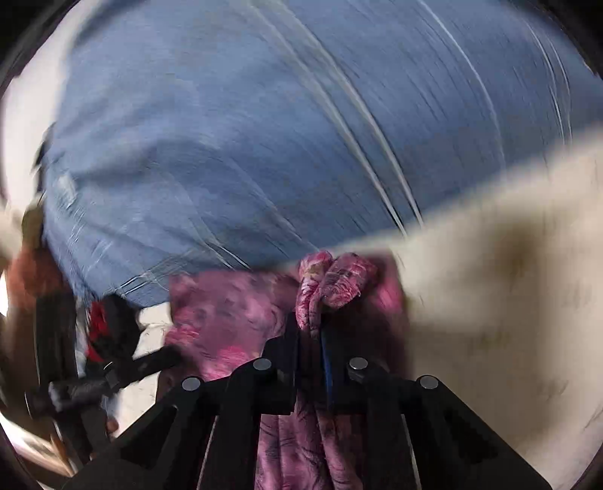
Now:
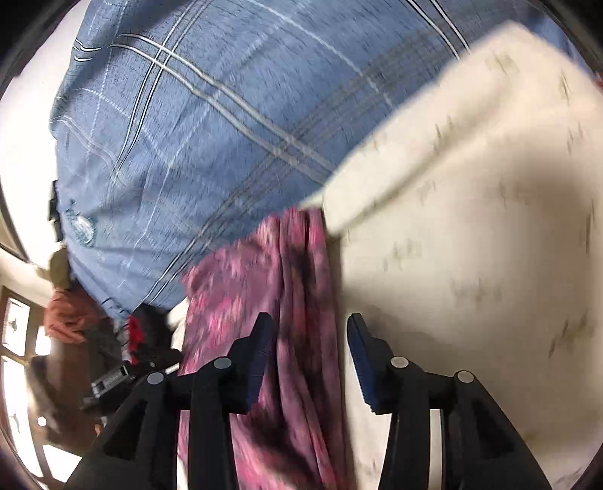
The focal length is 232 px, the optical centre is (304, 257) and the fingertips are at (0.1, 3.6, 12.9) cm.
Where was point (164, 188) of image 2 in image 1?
[186, 171]
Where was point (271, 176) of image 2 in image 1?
[341, 199]
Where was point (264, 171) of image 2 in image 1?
[337, 192]
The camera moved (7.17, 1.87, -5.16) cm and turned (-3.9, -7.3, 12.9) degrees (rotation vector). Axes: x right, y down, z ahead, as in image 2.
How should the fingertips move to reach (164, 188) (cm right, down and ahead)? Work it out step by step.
Match in image 1: (186, 171)
Lens distortion: too large to triangulate
Depth by eye ≈ 24.2 cm
Right of the camera ≈ -17.5 cm
Down from the camera ≈ -8.6 cm
From the fingertips = (right, down, depth) - fingertips = (-17.5, -8.6, 24.2) - (0.1, 3.6, 12.9) = (-17.6, -12.2, 11.3) cm
Would the fingertips close on that exact spot? no
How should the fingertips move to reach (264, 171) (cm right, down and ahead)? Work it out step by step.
Match in image 1: (337, 192)
Lens distortion: small
Corrected for the turn = (337, 192) rotated by (3.9, 7.3, -12.9) degrees = (351, 164)
Disparity in x = 351 - 264 = 87 px
Pixels from centre = 351 - 304 = 47 px
Depth = (focal length × move right - pixels from centre × move ahead) / disparity = (232 × 7.17 - 47 × (-5.16)) / 87 = (1663.44 - (-242.52)) / 87 = 1905.96 / 87 = 21.9 cm
Right of the camera ≈ -4.0 cm
Down from the camera ≈ -8.6 cm
From the fingertips = (right, down, depth) - fingertips = (-4.0, -8.6, 21.9) - (0.1, 3.6, 12.9) = (-4.1, -12.2, 9.0) cm
Would the fingertips close on that exact spot? no
